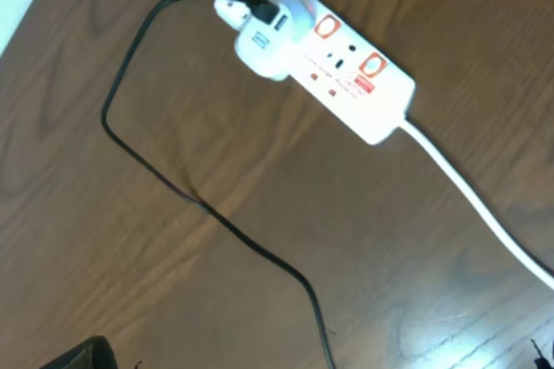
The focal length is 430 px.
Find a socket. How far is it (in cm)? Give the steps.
Location: (339, 67)
Opposite edges: (291, 76), (341, 20)
Apparent span = √((341 - 291)² + (76 - 20)²) = 75 px
Physical span ≈ 6.5 cm
Depth = focal length × physical span / apparent span = 430 × 6.5 / 75 = 37.3 cm
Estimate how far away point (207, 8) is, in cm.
43.1
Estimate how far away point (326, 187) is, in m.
0.413
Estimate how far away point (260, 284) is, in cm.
44.2
